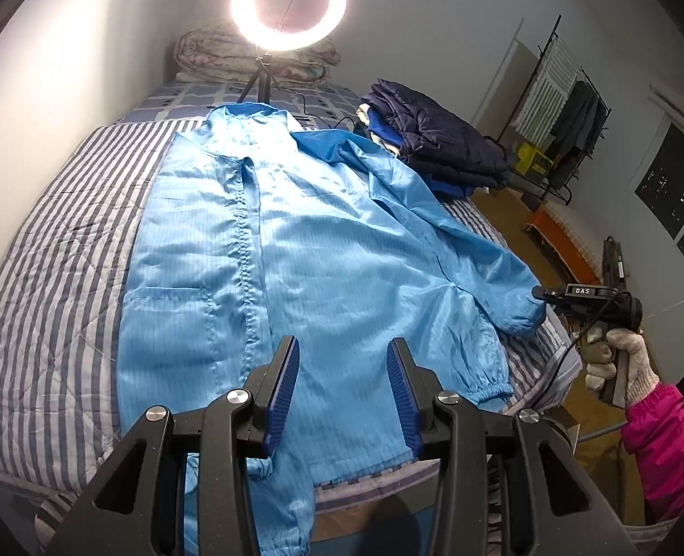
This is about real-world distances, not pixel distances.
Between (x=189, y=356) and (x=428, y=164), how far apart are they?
50.3cm

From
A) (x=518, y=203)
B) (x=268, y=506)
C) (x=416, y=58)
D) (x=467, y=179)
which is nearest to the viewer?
(x=268, y=506)

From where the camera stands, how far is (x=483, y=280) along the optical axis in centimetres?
42.5

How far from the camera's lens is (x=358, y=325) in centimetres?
29.2

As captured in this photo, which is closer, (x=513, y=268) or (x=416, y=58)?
(x=513, y=268)

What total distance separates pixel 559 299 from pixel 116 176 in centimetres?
72.7

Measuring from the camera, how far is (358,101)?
126.2cm

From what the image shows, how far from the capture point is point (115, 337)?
0.649ft

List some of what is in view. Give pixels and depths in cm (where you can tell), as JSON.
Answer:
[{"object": "drying rack", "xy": [537, 64]}, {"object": "large light-blue jacket", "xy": [321, 268], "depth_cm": 32.7}, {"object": "striped bed", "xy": [54, 277]}, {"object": "rolled quilt", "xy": [218, 57], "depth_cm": 82.3}, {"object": "ring light", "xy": [288, 15]}]

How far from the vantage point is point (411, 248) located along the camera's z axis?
42.4 cm

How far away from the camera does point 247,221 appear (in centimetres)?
33.8

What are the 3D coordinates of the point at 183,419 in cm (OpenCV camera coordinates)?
(-4.6, 4.1, 6.4)

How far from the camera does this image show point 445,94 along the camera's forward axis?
175.1 centimetres

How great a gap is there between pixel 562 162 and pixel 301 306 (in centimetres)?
292.1

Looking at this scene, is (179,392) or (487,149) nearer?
(179,392)

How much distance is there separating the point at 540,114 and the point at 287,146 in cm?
227.9

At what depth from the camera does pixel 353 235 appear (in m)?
0.394

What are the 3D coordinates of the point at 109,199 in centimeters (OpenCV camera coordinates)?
(-34.5, -11.5, 29.4)
